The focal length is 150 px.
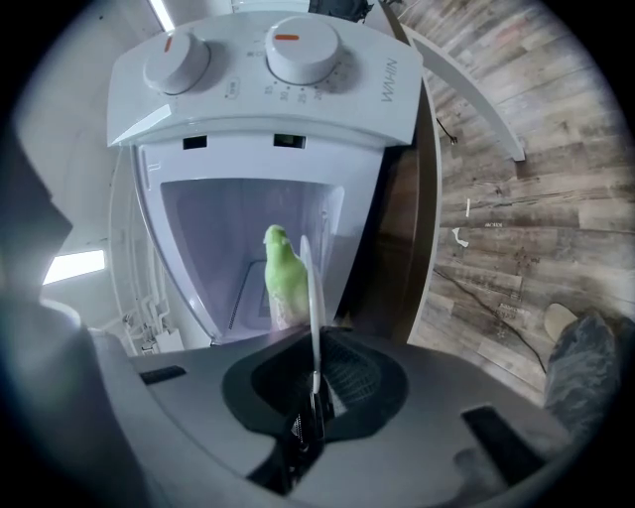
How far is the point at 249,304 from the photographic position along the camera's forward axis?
1.069 ft

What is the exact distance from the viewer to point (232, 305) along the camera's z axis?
289mm

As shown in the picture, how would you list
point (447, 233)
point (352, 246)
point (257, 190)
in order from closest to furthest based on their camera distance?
1. point (352, 246)
2. point (257, 190)
3. point (447, 233)

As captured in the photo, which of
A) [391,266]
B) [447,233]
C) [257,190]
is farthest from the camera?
[447,233]

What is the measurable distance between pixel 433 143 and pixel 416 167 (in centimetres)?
3.5

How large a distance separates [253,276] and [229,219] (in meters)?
0.17

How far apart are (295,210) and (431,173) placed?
34.4 centimetres

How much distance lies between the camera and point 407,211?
0.373 feet

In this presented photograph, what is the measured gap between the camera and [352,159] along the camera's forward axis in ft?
0.37

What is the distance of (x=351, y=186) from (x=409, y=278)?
3.71 inches

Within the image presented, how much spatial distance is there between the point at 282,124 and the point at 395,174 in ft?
0.35

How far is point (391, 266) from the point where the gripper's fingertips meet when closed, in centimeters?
9.0

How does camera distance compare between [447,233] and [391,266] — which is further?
[447,233]

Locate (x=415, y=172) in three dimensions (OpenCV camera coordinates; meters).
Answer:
(0.079, -0.064, 0.102)

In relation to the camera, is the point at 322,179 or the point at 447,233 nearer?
the point at 322,179

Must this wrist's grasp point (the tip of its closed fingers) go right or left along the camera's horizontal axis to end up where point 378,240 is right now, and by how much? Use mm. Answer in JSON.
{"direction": "right", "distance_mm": 72}

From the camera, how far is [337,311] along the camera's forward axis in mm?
251

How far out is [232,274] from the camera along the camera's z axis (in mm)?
321

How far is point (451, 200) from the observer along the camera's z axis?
0.64 m

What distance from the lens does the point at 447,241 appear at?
2.243 ft

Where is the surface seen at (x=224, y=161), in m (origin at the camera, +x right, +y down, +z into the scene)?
(-0.075, -0.071, 0.097)

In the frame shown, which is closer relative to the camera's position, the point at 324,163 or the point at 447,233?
the point at 324,163

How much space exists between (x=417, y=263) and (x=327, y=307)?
0.15 m

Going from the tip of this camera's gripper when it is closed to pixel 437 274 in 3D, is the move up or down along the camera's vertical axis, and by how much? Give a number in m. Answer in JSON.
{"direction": "down", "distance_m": 0.090}

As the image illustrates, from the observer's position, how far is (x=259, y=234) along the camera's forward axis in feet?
1.33

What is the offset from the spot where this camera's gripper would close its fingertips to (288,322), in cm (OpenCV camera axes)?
(-1.6, 0.3, 0.1)

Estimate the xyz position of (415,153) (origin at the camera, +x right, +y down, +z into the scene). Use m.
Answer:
(0.080, -0.081, 0.099)
